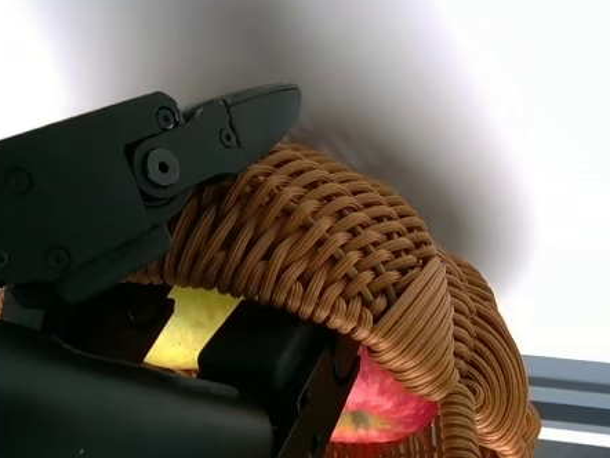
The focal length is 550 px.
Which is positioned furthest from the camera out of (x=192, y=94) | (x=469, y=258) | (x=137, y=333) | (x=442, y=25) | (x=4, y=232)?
(x=469, y=258)

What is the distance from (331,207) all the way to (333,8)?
2.62 inches

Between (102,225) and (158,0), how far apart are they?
11.0 cm

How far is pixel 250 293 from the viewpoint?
0.114 meters

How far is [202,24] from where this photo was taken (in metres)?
0.169

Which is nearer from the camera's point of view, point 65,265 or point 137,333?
point 65,265

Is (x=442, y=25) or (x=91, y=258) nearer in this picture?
(x=91, y=258)

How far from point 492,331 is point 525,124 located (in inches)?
2.66

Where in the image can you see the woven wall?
(340, 247)

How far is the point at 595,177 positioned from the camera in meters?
0.194

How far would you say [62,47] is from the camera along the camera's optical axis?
0.600ft

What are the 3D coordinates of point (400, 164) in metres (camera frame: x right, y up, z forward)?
(0.035, 0.023, 0.202)

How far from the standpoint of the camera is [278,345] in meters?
0.106

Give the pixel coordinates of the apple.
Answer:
[387, 407]

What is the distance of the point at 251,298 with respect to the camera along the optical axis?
0.115m

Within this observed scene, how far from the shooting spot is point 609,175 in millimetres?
192

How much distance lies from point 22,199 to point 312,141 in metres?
0.136

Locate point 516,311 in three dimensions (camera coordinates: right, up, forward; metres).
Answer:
(0.101, -0.040, 0.264)

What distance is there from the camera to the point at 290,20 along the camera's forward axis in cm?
16.4
